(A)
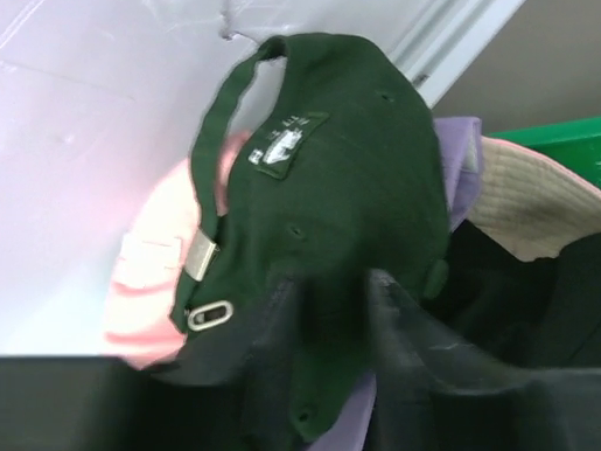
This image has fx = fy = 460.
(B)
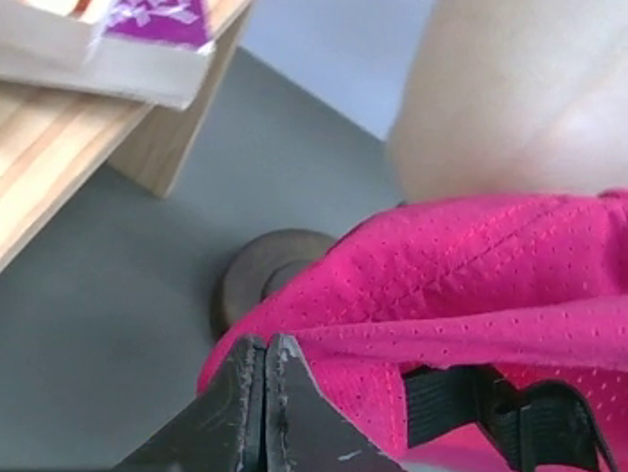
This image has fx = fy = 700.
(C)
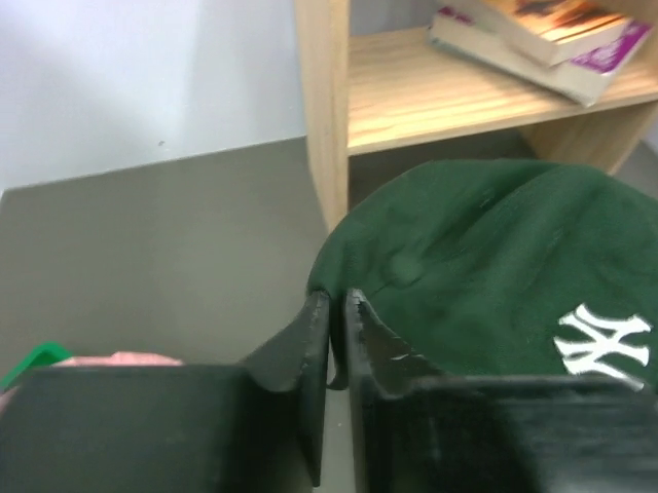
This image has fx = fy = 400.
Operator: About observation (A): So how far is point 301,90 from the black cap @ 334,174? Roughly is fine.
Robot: 2 inches
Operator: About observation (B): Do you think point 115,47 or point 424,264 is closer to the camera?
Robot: point 424,264
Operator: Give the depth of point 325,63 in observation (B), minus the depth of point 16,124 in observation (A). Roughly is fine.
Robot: 17 inches
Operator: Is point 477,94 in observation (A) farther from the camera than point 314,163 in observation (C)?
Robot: no
